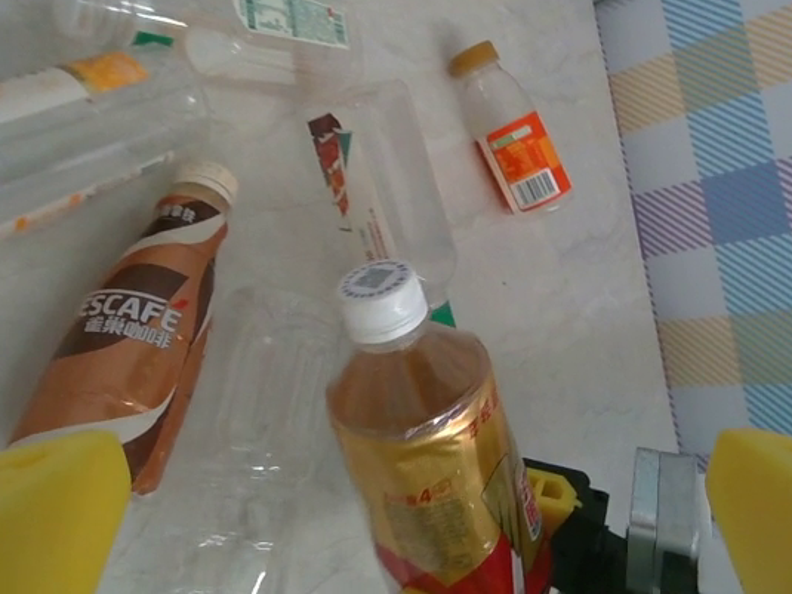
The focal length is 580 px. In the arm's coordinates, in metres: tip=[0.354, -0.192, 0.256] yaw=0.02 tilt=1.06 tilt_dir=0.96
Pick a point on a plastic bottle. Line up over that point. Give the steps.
Plastic bottle: pixel (415, 409)
Going straight down, the gripper lands at: (14, 449)
Error right in the image ~ 0.077 m
Error up in the image ~ 0.012 m
Image right, in the arm's axes = (cos(yaw), sin(yaw)) = (cos(0.02), sin(0.02)) = (1.000, 0.020)
Image up, in the arm's axes = (-sin(yaw), cos(yaw)) = (-0.020, 1.000)
Move = error right * image right + error up * image up = 0.077 * (1.000, 0.020) + 0.012 * (-0.020, 1.000) = (0.077, 0.014) m
Goal = tip + move = (0.354, -0.192) + (0.077, 0.014) = (0.431, -0.178) m
Length of the move = sqrt(0.077**2 + 0.014**2) = 0.078 m
Already lined up (within 0.02 m)? 0.078 >= 0.02, so no
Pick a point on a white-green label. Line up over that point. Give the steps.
White-green label: pixel (270, 9)
Going straight down, the gripper lands at: (14, 449)
Error right in the image ~ 0.062 m
Error up in the image ~ 0.225 m
Image right, in the arm's axes = (cos(yaw), sin(yaw)) = (cos(0.02), sin(0.02)) = (1.000, 0.020)
Image up, in the arm's axes = (-sin(yaw), cos(yaw)) = (-0.020, 1.000)
Move = error right * image right + error up * image up = 0.062 * (1.000, 0.020) + 0.225 * (-0.020, 1.000) = (0.057, 0.226) m
Goal = tip + move = (0.354, -0.192) + (0.057, 0.226) = (0.411, 0.034) m
Length of the move = sqrt(0.057**2 + 0.226**2) = 0.233 m
Already lined up (within 0.02 m)? 0.233 >= 0.02, so no
